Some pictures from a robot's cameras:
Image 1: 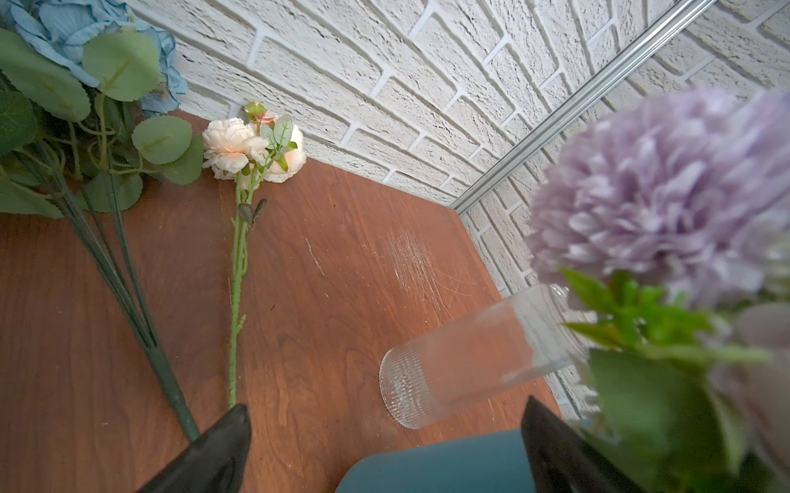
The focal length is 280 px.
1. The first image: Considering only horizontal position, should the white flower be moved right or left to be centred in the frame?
right
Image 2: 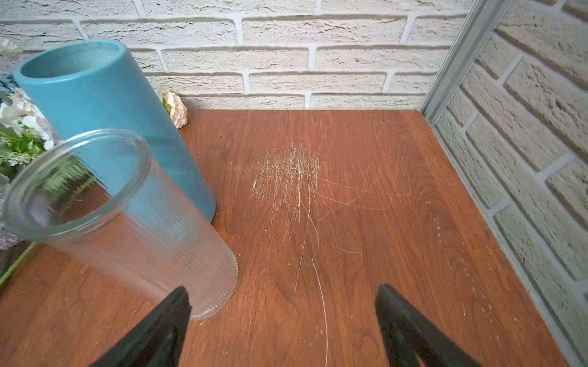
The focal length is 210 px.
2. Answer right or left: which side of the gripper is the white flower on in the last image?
left
